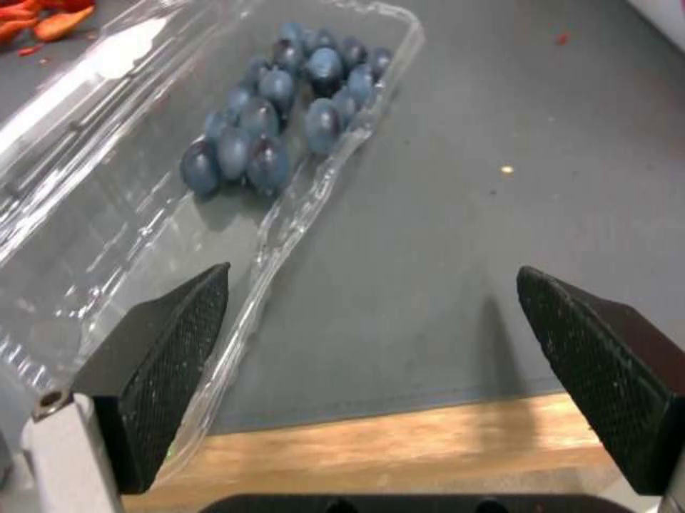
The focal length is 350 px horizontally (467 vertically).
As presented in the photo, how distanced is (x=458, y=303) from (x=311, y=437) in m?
0.07

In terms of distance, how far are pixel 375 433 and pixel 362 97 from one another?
0.12 metres

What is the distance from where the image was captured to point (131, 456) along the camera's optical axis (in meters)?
0.07

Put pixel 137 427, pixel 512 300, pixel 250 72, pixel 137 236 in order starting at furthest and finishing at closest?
pixel 250 72 → pixel 137 236 → pixel 512 300 → pixel 137 427

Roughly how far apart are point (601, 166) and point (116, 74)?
0.973 ft

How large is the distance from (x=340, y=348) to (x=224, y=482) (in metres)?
0.05

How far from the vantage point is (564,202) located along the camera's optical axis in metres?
0.16

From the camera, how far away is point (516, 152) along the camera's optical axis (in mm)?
174

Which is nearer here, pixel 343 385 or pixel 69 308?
pixel 343 385

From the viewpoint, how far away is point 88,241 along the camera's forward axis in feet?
0.55

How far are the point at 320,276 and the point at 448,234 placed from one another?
58 mm

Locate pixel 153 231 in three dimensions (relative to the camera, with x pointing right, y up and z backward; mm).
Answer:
(-92, 10, -167)

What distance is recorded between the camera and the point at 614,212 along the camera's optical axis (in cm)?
15.2

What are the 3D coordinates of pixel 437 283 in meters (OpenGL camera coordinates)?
(0.038, -0.007, -0.142)

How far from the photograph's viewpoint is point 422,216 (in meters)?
0.16

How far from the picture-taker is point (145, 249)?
162 millimetres

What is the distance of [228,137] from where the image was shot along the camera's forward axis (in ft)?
0.52

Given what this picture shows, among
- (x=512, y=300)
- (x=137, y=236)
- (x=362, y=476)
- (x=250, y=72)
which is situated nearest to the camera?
(x=362, y=476)

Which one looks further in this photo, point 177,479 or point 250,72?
point 250,72

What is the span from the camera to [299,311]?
14.0 cm

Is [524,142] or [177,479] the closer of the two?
[177,479]

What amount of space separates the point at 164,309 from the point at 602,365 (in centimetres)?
10.9

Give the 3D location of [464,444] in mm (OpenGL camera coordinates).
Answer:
(39, -45, -114)
